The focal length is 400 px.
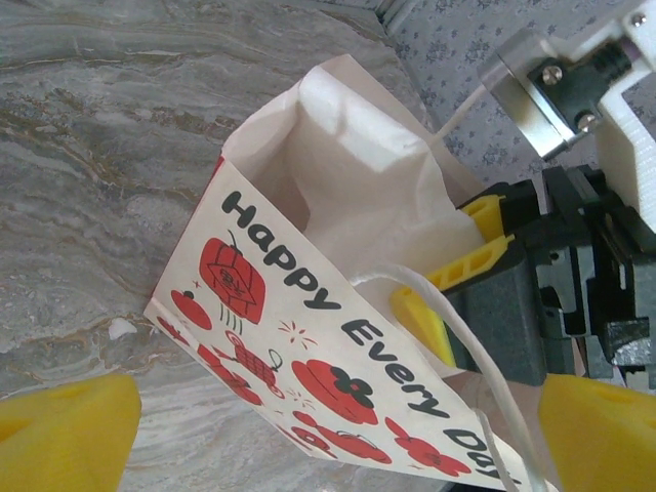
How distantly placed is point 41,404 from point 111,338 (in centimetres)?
30.3

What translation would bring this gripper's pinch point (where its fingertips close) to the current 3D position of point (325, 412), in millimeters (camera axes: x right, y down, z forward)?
(-6, 70, 161)

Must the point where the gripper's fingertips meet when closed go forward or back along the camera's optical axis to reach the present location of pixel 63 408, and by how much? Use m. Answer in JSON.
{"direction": "back", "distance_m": 0.020}

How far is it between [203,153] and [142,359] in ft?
0.76

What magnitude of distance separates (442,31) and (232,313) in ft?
2.42

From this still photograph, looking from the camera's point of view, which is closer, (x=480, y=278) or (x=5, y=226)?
(x=480, y=278)

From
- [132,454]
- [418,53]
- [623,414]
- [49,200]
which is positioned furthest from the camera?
[418,53]

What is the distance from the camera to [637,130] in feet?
0.42

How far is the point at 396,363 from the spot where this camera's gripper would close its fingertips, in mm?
87

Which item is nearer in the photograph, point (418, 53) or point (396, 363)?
point (396, 363)

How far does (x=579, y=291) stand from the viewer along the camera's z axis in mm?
141

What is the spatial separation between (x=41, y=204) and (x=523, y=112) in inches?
15.29

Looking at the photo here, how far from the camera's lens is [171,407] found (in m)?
0.34

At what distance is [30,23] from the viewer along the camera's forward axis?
408 millimetres

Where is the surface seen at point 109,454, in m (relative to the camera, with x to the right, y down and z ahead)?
(-0.047, 0.043, 0.083)

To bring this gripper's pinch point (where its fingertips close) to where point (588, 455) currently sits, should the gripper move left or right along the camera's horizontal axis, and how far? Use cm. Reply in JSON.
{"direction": "right", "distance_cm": 4.8}

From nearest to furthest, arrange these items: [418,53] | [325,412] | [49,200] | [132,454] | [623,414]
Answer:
[623,414] → [325,412] → [132,454] → [49,200] → [418,53]

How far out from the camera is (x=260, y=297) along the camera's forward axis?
0.20 metres

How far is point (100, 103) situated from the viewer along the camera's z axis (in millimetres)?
415

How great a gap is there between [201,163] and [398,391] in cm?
35.6

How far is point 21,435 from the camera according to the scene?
0.06m

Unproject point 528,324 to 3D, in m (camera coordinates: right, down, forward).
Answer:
(0.072, 0.029, 0.148)

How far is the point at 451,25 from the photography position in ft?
2.42

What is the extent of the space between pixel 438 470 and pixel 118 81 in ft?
1.55

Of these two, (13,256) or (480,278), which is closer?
(480,278)

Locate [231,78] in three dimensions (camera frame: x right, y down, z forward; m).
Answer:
(-0.132, -0.218, 0.519)

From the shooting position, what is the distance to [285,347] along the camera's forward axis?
0.22 metres
